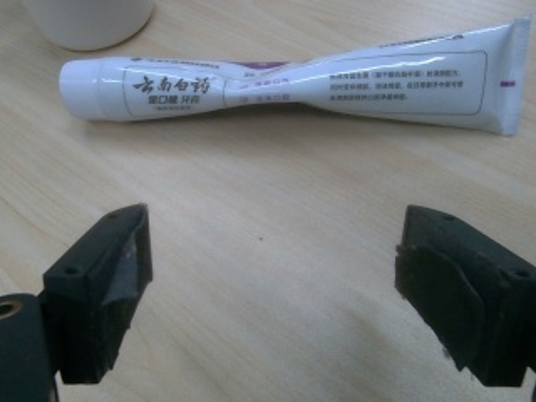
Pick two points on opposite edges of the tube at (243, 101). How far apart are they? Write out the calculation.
Real span ≈ 19.2 cm
Edges: (80, 117), (524, 75)
Span in pixels = √((524 − 80)² + (117 − 75)²) = 446 px
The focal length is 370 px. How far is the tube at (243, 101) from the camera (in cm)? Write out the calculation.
Depth = focal length × real span ÷ span in pixels = 370 × 19.2 ÷ 446 = 15.9 cm
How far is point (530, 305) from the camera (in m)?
0.06
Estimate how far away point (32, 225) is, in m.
0.15
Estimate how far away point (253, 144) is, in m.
0.17
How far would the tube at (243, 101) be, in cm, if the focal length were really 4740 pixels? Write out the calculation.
Depth = focal length × real span ÷ span in pixels = 4740 × 19.2 ÷ 446 = 204.1 cm
